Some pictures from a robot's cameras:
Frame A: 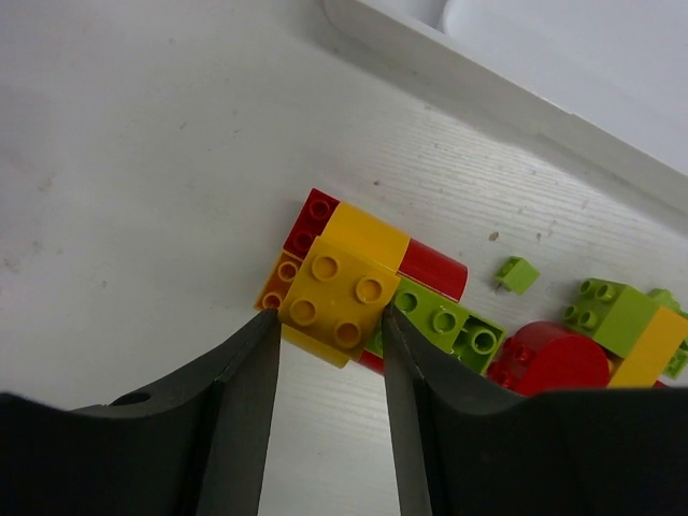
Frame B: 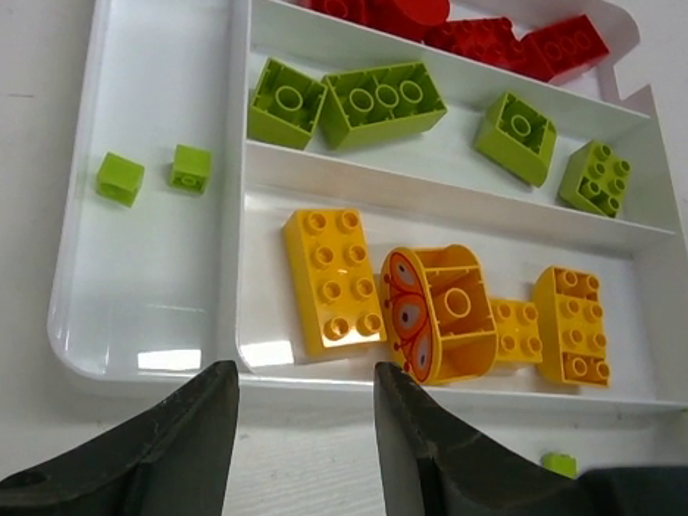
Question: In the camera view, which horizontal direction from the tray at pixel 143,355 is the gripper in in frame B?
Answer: Right.

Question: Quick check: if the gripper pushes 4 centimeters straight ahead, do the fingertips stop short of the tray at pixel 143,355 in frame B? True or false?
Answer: True.

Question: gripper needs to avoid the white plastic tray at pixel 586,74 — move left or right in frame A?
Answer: Left.

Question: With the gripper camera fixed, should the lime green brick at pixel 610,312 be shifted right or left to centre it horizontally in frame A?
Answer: Left.

